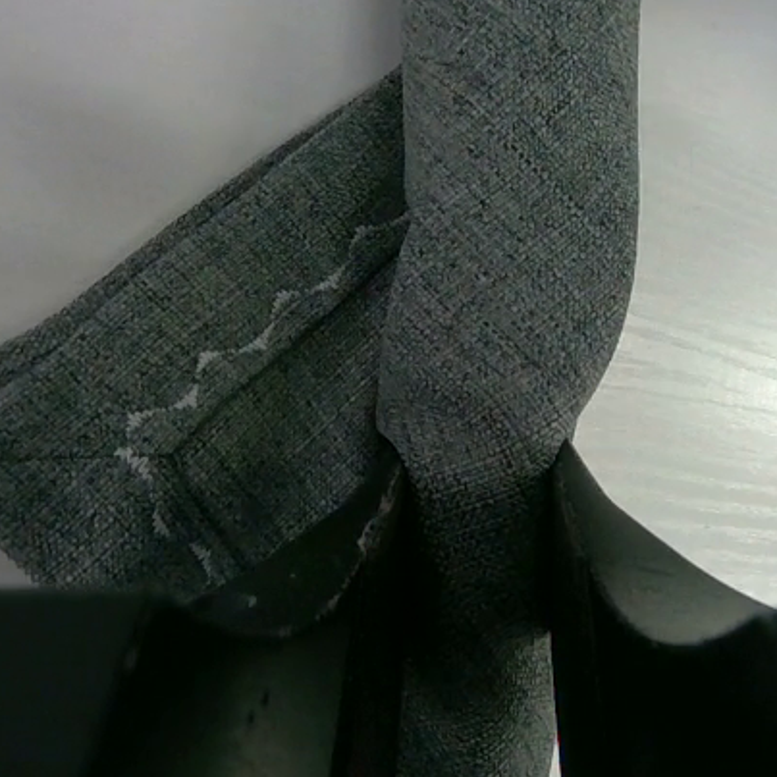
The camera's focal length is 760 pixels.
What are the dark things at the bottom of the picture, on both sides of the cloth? The gripper's fingers.
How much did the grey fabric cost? Can't tell from the photo.
How far is the napkin at <521, 187> in front of your fingers, counting only the direction they point? Approximately 2.6 cm
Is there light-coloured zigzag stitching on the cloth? Yes, there is.
side-to-side offset of the napkin at <521, 187> from fingertips Right: 0.8 cm
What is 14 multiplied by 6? 14 multiplied by 6 is 84.
